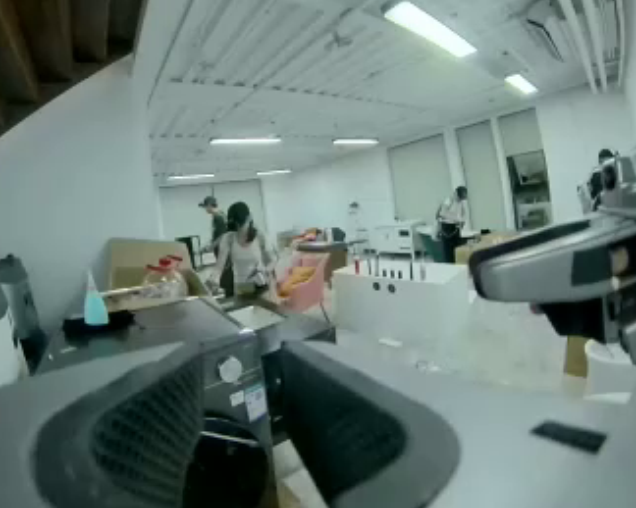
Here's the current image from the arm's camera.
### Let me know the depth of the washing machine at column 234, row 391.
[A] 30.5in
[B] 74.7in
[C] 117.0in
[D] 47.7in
A

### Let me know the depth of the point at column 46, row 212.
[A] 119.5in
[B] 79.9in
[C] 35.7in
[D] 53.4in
D

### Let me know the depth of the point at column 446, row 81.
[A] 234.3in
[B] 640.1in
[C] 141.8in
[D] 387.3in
C

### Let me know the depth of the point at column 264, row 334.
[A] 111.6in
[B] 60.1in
B

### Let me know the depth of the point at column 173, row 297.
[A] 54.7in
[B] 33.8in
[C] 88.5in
A

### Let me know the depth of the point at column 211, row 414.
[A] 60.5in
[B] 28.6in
B

